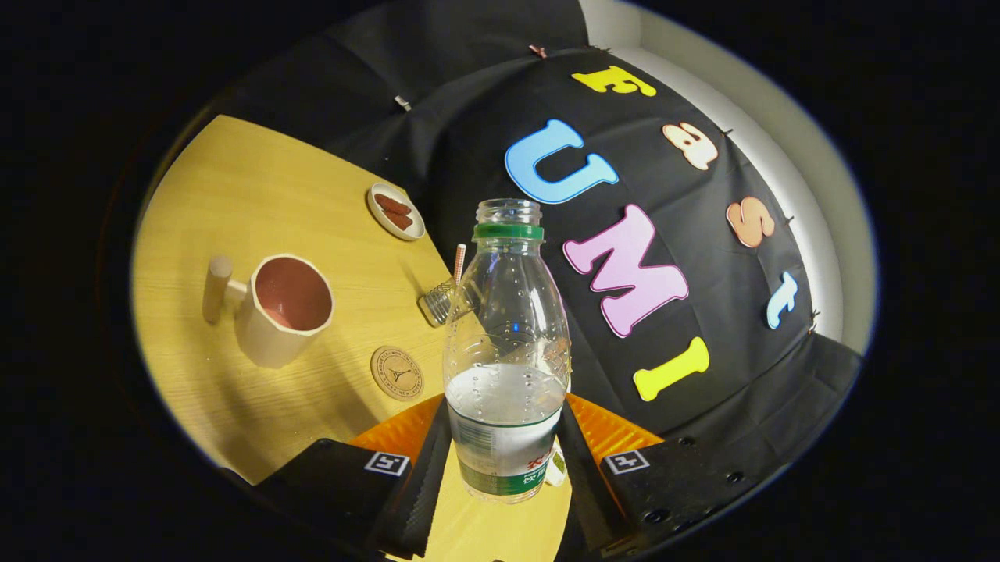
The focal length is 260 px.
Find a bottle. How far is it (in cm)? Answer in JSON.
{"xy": [508, 330], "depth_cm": 9.7}
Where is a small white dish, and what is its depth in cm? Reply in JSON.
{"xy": [415, 229], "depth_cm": 70.2}
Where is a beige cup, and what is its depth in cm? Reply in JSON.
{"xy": [286, 307], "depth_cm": 18.1}
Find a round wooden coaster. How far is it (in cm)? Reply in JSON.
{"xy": [397, 373], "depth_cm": 29.6}
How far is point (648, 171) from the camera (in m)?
0.623
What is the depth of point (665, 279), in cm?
62.9
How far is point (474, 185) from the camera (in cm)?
74.7
